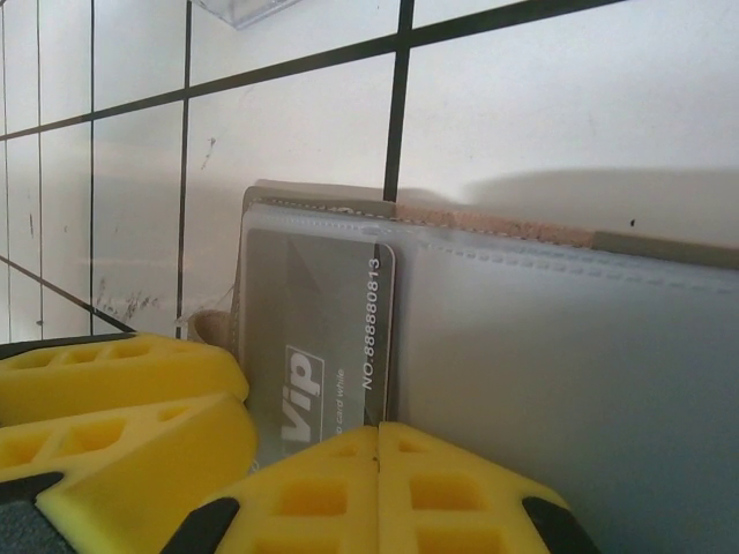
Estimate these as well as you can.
Measured from the camera, the spot at pixel <594, 135> is 0.07 metres away.
The segment joining the spot at pixel <263, 449> and the spot at pixel <470, 58> has a length of 0.11 metres.
Seen from the camera, the spot at pixel <263, 449> lies further off than the spot at pixel <432, 92> by about 0.03 metres.
The 3D distance between the spot at pixel <594, 135> and the spot at pixel <465, 81> comes to 0.03 metres.
The spot at pixel <465, 81> lies at roughly 0.09 metres from the camera.
